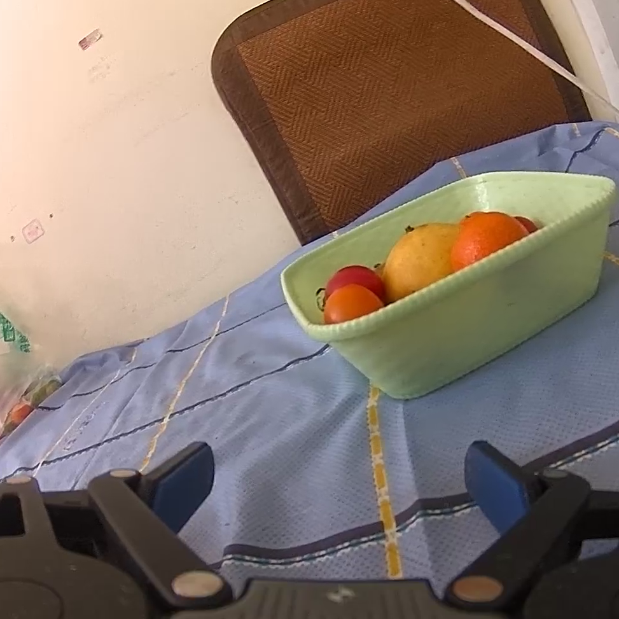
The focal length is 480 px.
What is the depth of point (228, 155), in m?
0.509
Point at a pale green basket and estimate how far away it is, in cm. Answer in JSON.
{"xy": [466, 320], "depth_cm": 19.5}
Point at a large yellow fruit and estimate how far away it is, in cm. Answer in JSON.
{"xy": [417, 262], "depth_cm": 22.3}
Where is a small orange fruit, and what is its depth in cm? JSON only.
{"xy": [349, 303], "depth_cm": 21.2}
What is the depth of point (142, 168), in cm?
51.1
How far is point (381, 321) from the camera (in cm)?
18.2
